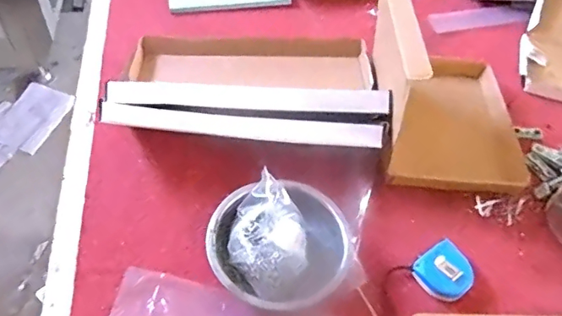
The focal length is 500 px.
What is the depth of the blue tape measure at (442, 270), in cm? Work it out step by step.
Endpoints: (425, 251), (464, 295)
Physical span ≈ 7.7 cm
Span in the image = sqrt((464 - 425)^2 + (295 - 251)^2) = 59 px
Depth = focal length * physical span / span in the image = 500 * 7.7 / 59 = 65.3 cm
